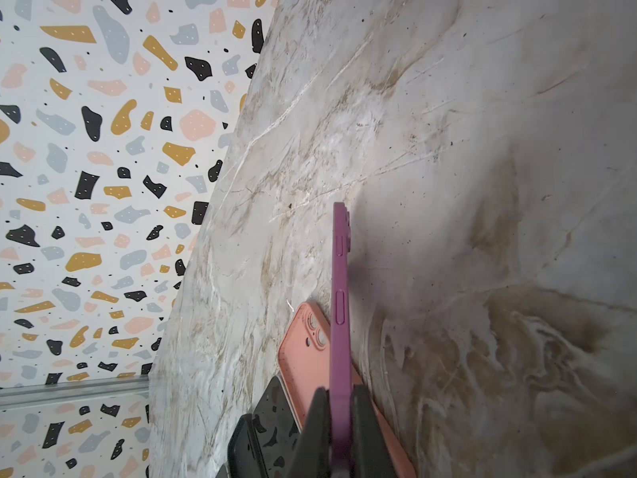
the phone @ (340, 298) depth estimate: 4.4 in
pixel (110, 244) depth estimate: 23.5 in
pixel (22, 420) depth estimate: 25.4 in
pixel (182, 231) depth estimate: 25.3 in
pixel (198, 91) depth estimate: 20.6 in
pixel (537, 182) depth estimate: 5.0 in
